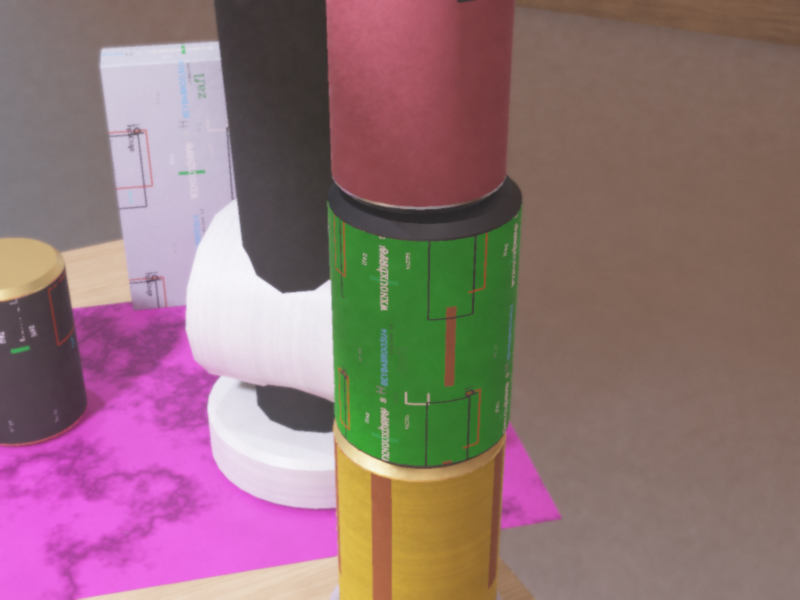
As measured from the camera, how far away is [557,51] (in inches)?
137.12

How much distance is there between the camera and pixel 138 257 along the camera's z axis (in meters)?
0.837

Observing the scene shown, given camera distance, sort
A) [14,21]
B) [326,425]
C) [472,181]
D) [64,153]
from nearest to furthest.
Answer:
[472,181] < [326,425] < [64,153] < [14,21]

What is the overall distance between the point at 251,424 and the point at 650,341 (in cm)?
151.5

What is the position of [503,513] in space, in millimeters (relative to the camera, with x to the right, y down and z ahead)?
(59, 121, 665)

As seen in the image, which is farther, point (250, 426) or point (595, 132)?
point (595, 132)

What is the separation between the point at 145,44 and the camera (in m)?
3.537

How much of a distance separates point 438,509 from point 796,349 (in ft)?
5.695

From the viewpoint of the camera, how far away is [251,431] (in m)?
0.674

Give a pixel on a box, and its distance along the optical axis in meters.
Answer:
(166, 160), 0.805 meters

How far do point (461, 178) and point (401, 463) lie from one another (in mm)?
122

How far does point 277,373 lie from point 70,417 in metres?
0.161

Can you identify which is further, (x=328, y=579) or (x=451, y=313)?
(x=328, y=579)

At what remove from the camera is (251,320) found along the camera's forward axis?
63.4 centimetres

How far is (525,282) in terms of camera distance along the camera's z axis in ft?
7.483

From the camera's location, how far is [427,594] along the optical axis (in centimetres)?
50.3

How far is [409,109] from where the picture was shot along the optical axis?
39.7 cm

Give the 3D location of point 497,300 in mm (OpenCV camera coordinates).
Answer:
(37, 0, 440)
